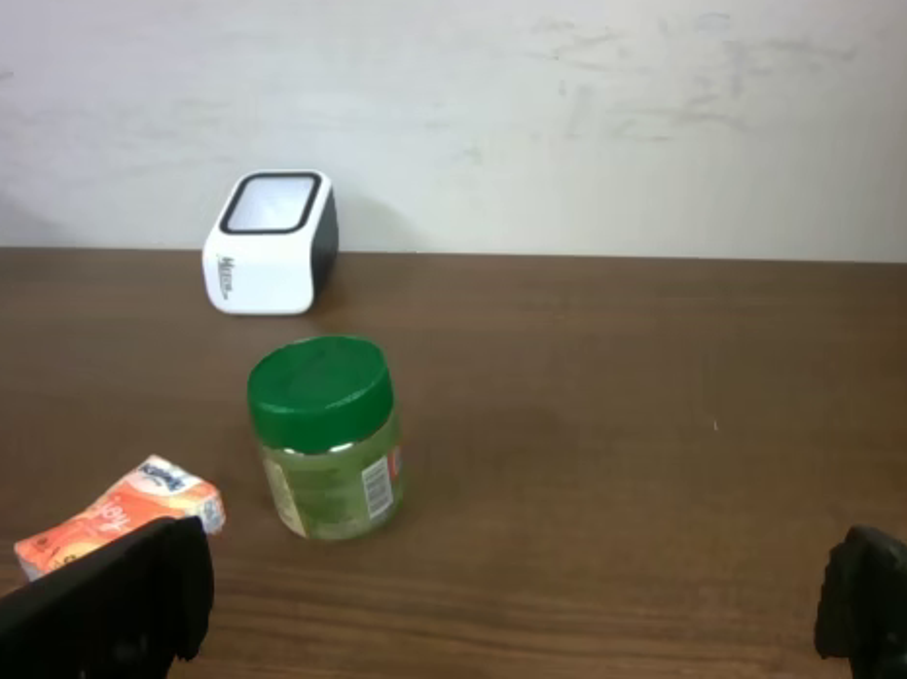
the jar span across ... 6.3 centimetres
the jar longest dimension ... 9.9 centimetres
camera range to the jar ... 28.9 centimetres
